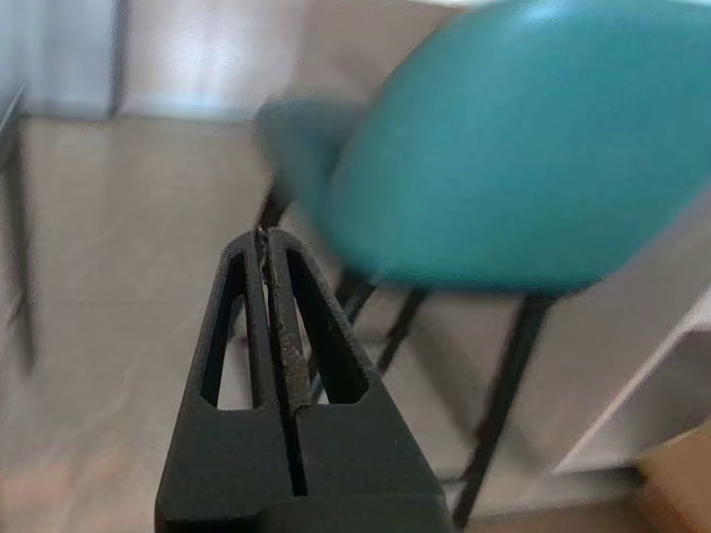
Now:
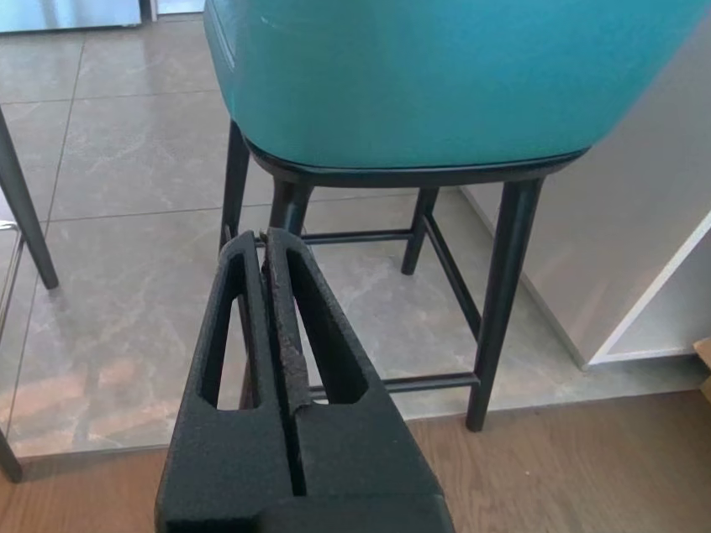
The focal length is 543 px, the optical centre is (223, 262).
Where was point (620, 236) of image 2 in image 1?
[584, 353]
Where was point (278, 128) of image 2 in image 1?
[372, 234]
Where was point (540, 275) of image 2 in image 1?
hidden
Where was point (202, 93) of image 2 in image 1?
[171, 190]
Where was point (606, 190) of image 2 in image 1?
[568, 312]
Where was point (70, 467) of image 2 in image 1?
out of view
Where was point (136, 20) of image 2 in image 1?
[102, 115]
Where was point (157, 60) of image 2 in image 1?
[123, 151]
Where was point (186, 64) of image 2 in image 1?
[155, 161]
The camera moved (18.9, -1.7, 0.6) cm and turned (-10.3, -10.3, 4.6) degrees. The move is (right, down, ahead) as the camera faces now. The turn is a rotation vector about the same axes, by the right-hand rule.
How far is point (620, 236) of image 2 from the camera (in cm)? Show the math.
Match in image 1: (584, 353)
Lens distortion: small
With the camera's turn undone = (584, 353) rotated by (10.3, 10.3, -4.6) degrees = (744, 223)
Shift in x = 744 − 620 = 124 px
Pixels from centre = 744 − 223 = 521 px
Depth = (focal length × move right − pixels from centre × move ahead) / shift = (543 × 18.9 − 521 × 0.6) / 124 = (10262.7 − 312.6) / 124 = 9950.1 / 124 = 80.2 cm
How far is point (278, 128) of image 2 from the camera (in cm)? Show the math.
Match in image 1: (372, 234)
Lens distortion: small
With the camera's turn undone = (372, 234) rotated by (10.3, 10.3, -4.6) degrees = (483, 111)
Shift in x = 483 − 278 = 205 px
Pixels from centre = 483 − 223 = 260 px
Depth = (focal length × move right − pixels from centre × move ahead) / shift = (543 × 18.9 − 260 × 0.6) / 205 = (10262.7 − 156) / 205 = 10106.7 / 205 = 49.3 cm
